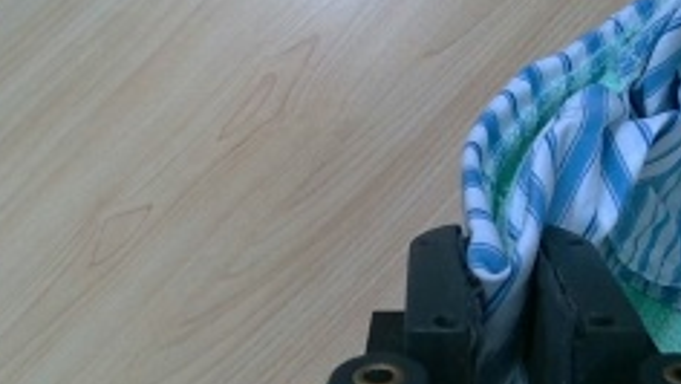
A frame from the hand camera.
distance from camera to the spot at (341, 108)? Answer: 25.5 centimeters
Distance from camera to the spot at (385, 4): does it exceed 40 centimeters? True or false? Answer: false
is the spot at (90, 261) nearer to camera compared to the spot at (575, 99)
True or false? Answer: false
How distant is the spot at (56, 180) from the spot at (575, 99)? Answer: 24.3 centimeters
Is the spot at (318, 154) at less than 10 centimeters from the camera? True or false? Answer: false
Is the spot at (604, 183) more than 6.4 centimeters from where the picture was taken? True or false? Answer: true
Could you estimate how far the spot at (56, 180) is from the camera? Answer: 28.2 centimeters
